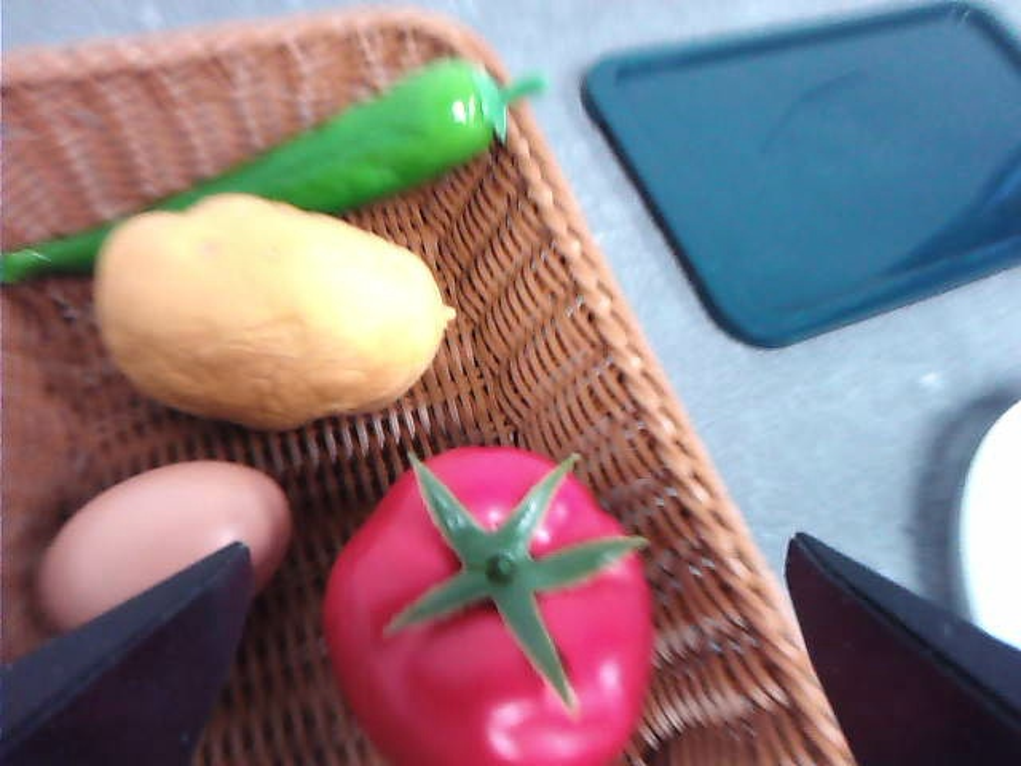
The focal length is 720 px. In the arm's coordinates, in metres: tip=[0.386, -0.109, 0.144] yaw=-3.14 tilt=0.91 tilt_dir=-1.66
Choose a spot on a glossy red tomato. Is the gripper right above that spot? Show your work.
Glossy red tomato: at (490, 624)
Going straight down, the gripper lands at: (509, 608)
Error right in the picture ≈ -0.003 m
Error up in the picture ≈ -0.003 m
Picture right, in the arm's axes = (cos(yaw), sin(yaw)) = (cos(-3.14), sin(-3.14)) = (-1.000, -0.002)
Picture up, in the arm's axes = (-sin(yaw), cos(yaw)) = (0.002, -1.000)
Move = error right × picture right + error up × picture up = -0.003 × (-1.000, -0.002) + (-0.003) × (0.002, -1.000) = (0.003, 0.003) m
Goal = tip + move = (0.386, -0.109) + (0.003, 0.003) = (0.389, -0.106) m
Distance to move = √(0.003² + 0.003²) = 0.004 m
Lined up (within 0.02 m)? 0.004 < 0.02, so yes
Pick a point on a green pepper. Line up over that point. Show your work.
Green pepper: at (321, 161)
Going straight down, the gripper lands at: (509, 608)
Error right in the picture ≈ -0.061 m
Error up in the picture ≈ 0.147 m
Picture right, in the arm's axes = (cos(yaw), sin(yaw)) = (cos(-3.14), sin(-3.14)) = (-1.000, -0.002)
Picture up, in the arm's axes = (-sin(yaw), cos(yaw)) = (0.002, -1.000)
Move = error right × picture right + error up × picture up = -0.061 × (-1.000, -0.002) + 0.147 × (0.002, -1.000) = (0.061, -0.147) m
Goal = tip + move = (0.386, -0.109) + (0.061, -0.147) = (0.447, -0.256) m
Distance to move = √(0.061² + (-0.147)²) = 0.159 m
Lined up to begin with (within 0.02 m)? 0.159 ≥ 0.02, so no
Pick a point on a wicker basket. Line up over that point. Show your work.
Wicker basket: at (575, 350)
Going straight down, the gripper lands at: (509, 608)
Error right in the picture ≈ 0.022 m
Error up in the picture ≈ 0.084 m
Picture right, in the arm's axes = (cos(yaw), sin(yaw)) = (cos(-3.14), sin(-3.14)) = (-1.000, -0.002)
Picture up, in the arm's axes = (-sin(yaw), cos(yaw)) = (0.002, -1.000)
Move = error right × picture right + error up × picture up = 0.022 × (-1.000, -0.002) + 0.084 × (0.002, -1.000) = (-0.022, -0.084) m
Goal = tip + move = (0.386, -0.109) + (-0.022, -0.084) = (0.364, -0.193) m
Distance to move = √((-0.022)² + (-0.084)²) = 0.087 m
Lined up to begin with (within 0.02 m)? 0.087 ≥ 0.02, so no
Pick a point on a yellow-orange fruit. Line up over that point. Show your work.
Yellow-orange fruit: at (262, 311)
Going straight down, the gripper lands at: (509, 608)
Error right in the picture ≈ -0.064 m
Error up in the picture ≈ 0.076 m
Picture right, in the arm's axes = (cos(yaw), sin(yaw)) = (cos(-3.14), sin(-3.14)) = (-1.000, -0.002)
Picture up, in the arm's axes = (-sin(yaw), cos(yaw)) = (0.002, -1.000)
Move = error right × picture right + error up × picture up = -0.064 × (-1.000, -0.002) + 0.076 × (0.002, -1.000) = (0.064, -0.076) m
Goal = tip + move = (0.386, -0.109) + (0.064, -0.076) = (0.450, -0.185) m
Distance to move = √(0.064² + (-0.076)²) = 0.099 m
Lined up to begin with (within 0.02 m)? 0.099 ≥ 0.02, so no
